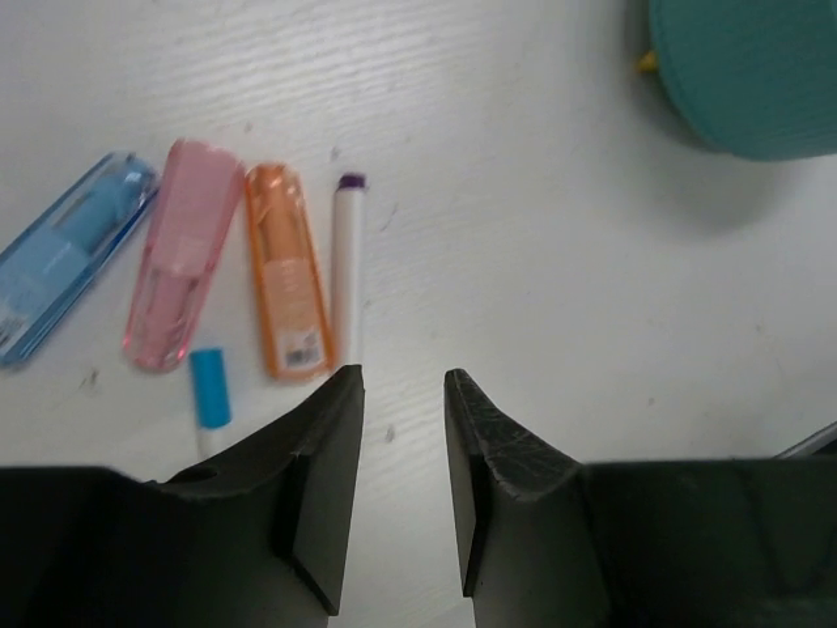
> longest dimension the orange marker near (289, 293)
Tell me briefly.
In real life, the orange marker near (289, 293) is about 85 millimeters long.
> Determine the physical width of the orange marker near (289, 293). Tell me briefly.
From the image, the width of the orange marker near (289, 293) is estimated at 24 millimeters.
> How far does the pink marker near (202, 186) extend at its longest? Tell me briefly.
The longest measurement of the pink marker near (202, 186) is around 86 millimeters.
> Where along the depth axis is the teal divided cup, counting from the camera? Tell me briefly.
In this image, the depth of the teal divided cup is roughly 206 millimeters.
